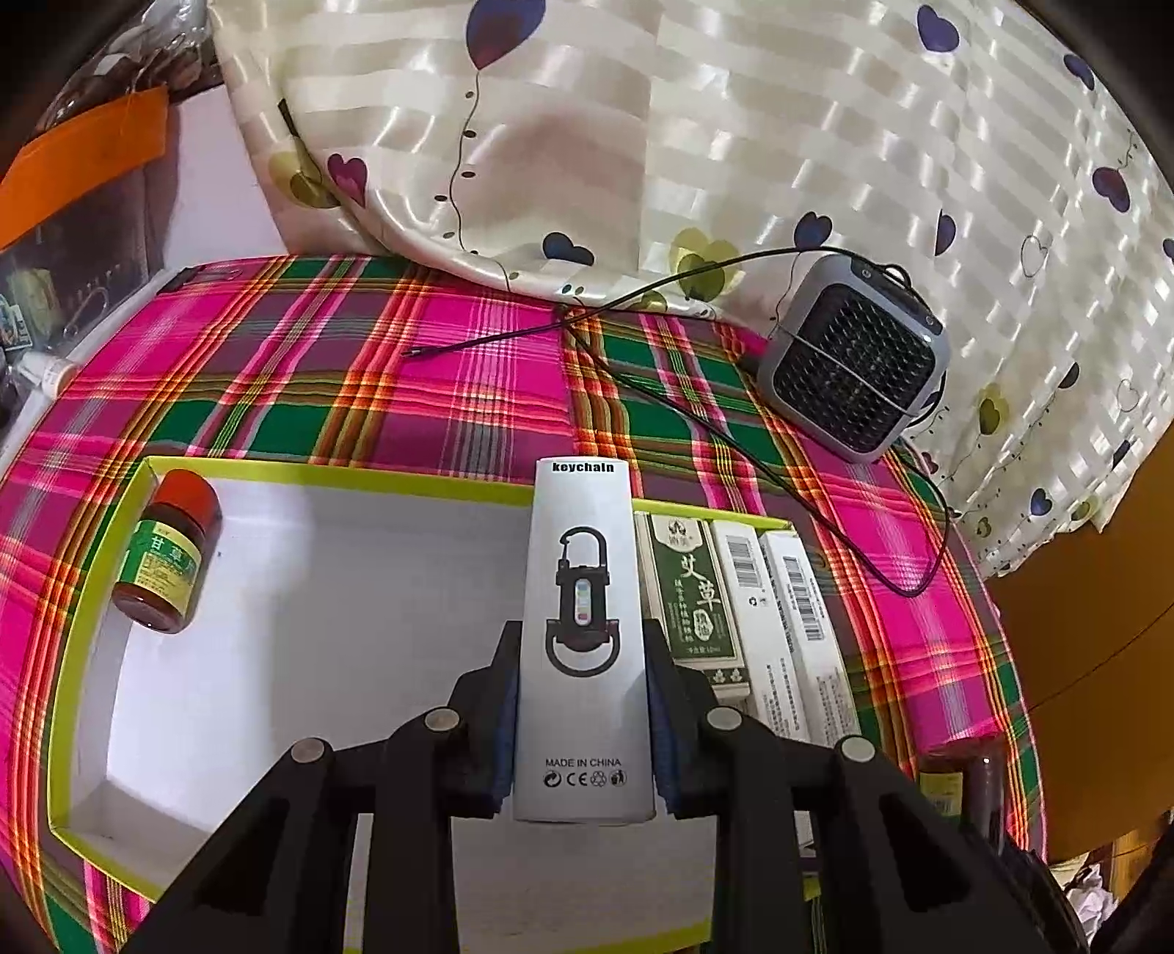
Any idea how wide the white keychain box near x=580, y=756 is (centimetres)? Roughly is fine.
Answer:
3
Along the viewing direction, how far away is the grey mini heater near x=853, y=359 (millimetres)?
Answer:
248
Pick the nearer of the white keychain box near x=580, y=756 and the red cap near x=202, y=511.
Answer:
white keychain box
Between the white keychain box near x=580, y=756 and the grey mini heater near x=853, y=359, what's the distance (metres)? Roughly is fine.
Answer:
0.29
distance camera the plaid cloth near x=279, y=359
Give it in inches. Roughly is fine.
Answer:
8
